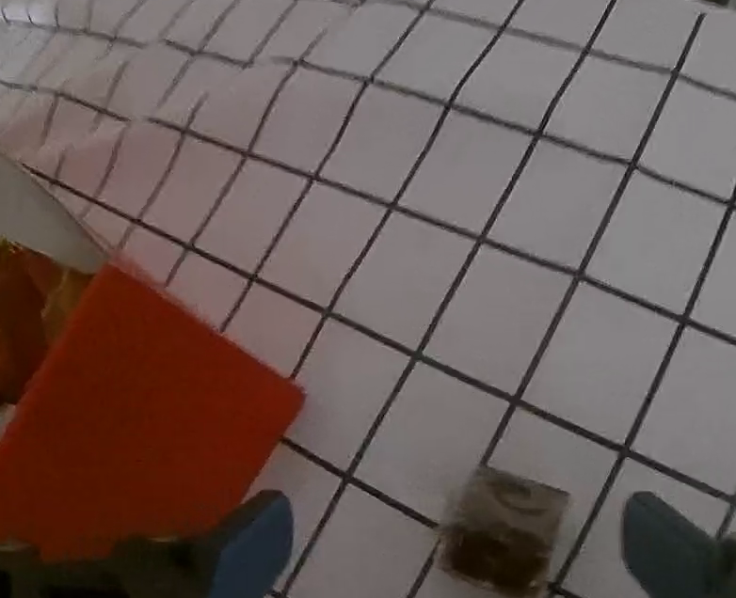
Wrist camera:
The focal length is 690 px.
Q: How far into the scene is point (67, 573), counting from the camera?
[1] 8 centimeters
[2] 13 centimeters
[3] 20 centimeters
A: [1]
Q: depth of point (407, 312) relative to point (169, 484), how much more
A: 4 centimeters
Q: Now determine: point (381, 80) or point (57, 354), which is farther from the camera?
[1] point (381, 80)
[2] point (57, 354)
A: [1]
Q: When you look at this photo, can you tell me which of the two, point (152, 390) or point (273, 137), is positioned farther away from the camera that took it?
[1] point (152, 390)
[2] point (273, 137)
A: [2]
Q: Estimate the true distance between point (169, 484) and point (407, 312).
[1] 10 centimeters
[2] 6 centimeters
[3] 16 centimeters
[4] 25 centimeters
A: [1]
